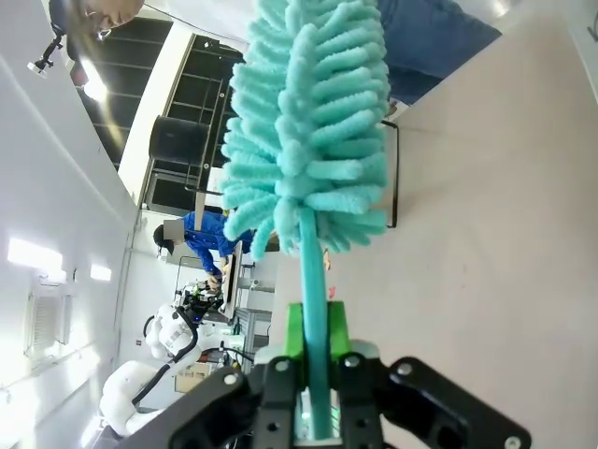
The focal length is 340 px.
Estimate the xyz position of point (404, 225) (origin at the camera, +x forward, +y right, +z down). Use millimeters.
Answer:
(552, 176, -9)

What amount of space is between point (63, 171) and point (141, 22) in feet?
16.917

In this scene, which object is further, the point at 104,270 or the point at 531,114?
the point at 104,270

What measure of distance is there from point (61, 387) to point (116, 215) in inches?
108.71

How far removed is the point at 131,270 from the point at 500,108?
630.9 cm

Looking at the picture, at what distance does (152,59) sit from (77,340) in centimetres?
543.2

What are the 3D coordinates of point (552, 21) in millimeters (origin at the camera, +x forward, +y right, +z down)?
(264, 306, -255)

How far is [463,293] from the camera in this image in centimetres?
39.1

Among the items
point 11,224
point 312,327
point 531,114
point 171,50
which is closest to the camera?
point 312,327

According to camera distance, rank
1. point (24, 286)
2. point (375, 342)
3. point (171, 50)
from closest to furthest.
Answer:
point (375, 342) < point (24, 286) < point (171, 50)

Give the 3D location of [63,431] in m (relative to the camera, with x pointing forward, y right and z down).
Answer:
(2.666, -2.714, 2.291)

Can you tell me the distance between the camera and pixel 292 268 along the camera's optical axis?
1118 mm

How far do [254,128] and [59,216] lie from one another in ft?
11.344

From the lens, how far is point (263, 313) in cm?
264.4

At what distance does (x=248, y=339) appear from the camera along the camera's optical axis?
249.9 centimetres

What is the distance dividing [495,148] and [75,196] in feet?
12.240

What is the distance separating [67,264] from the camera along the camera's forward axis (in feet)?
9.951

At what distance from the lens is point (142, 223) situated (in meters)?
5.813

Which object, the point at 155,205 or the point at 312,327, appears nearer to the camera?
the point at 312,327

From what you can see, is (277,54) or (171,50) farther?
(171,50)

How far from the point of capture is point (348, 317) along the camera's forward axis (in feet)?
2.239

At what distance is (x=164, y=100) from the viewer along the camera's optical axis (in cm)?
586.2

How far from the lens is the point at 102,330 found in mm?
4477
